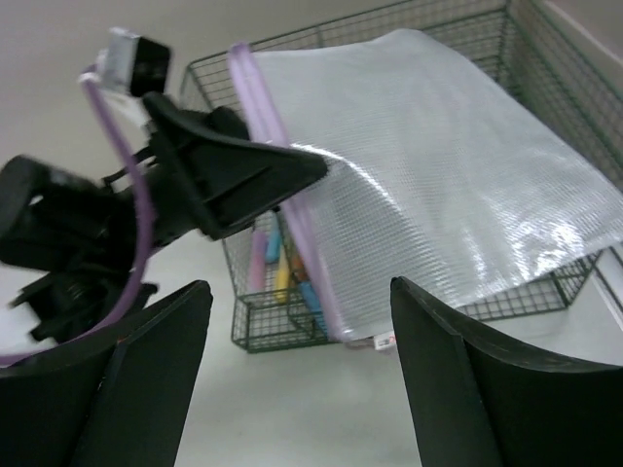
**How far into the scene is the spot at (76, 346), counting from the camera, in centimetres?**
8.4 cm

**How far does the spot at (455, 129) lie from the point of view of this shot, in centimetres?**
31.7 cm

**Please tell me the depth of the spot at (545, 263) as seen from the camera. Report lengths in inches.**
9.7 in

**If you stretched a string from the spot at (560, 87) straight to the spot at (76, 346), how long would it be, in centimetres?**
68.2 cm

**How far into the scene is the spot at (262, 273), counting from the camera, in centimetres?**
55.6 cm

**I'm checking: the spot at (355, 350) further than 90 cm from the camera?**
No

